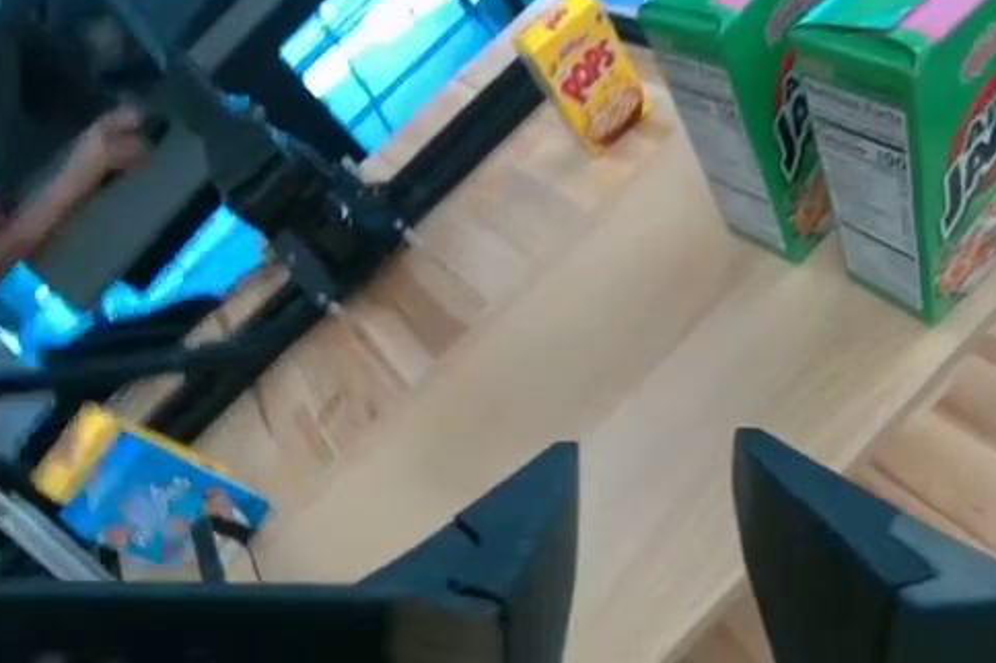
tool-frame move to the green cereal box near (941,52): Right: 77 millimetres, up: 66 millimetres, forward: 84 millimetres.
